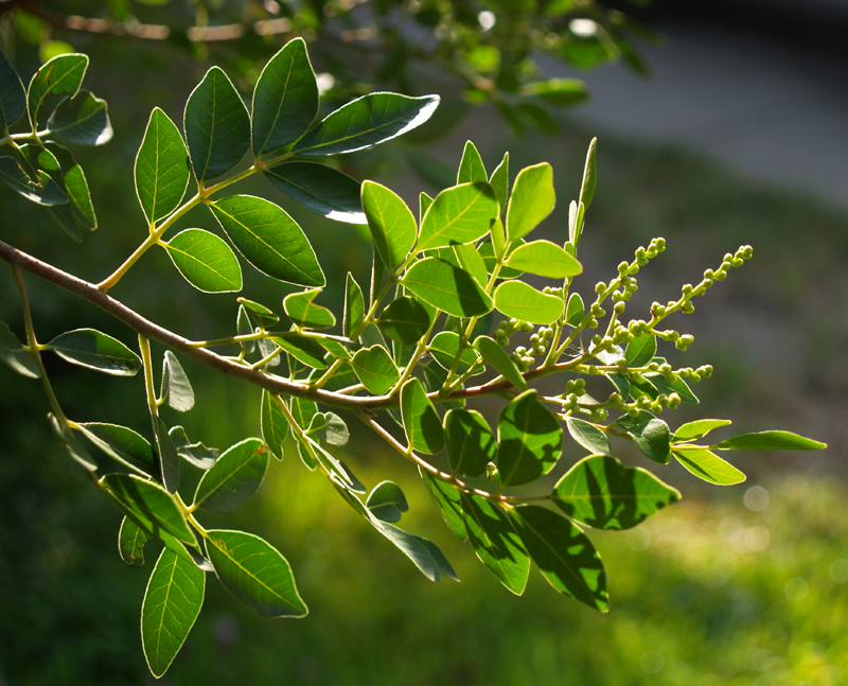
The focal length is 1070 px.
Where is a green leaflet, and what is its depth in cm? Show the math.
Location: (366, 123)
Endpoints: (292, 151), (438, 99)
Size in the image = √((438 - 292)² + (151 - 99)²) = 155 px
True size ≈ 4.7 cm
Distance = focal length · true size / size in the image = 1070 · 4.7 / 155 = 32.4 cm
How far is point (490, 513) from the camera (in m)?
0.30
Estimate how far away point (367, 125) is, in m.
0.33
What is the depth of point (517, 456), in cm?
28.4
